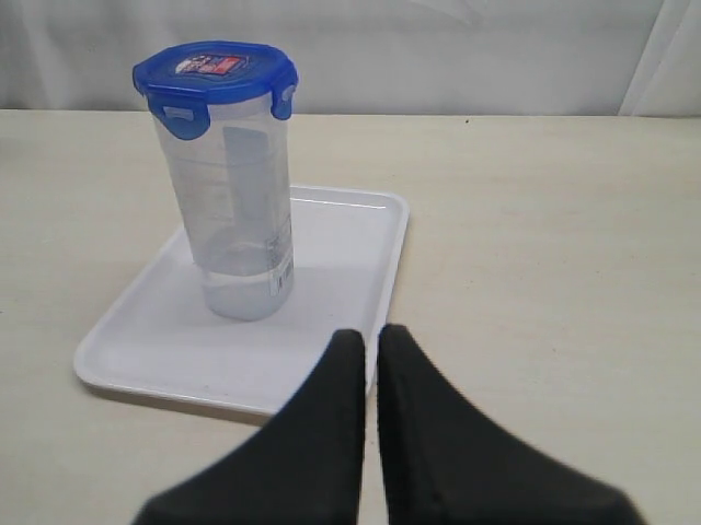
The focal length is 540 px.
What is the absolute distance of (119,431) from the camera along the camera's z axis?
31.9cm

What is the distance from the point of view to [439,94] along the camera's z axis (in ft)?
2.281

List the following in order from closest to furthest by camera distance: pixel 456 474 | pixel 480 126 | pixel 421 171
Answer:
1. pixel 456 474
2. pixel 421 171
3. pixel 480 126

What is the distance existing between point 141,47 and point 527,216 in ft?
1.626

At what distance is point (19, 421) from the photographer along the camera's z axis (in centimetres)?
32.3

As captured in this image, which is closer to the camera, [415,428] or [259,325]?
[415,428]

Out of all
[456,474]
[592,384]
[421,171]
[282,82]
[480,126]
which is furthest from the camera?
[480,126]

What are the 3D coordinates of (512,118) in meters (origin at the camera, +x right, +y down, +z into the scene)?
(0.209, -0.158, 0.696)

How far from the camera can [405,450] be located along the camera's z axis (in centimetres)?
7.0

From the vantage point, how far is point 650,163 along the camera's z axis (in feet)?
1.951

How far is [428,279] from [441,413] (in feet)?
1.168

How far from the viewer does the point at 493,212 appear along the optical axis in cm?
51.0

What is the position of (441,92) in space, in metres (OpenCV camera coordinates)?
(0.118, -0.191, 0.693)

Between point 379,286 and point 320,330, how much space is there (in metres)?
0.066

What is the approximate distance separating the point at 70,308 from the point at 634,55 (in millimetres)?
660

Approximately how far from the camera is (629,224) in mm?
496

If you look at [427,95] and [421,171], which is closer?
[421,171]

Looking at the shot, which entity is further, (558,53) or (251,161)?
(558,53)

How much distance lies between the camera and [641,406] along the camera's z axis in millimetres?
333

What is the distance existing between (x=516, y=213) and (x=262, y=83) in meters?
0.310

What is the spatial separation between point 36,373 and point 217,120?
211 mm

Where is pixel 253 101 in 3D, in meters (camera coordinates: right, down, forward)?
(-0.051, -0.074, 0.286)

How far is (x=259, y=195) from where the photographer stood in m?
0.326
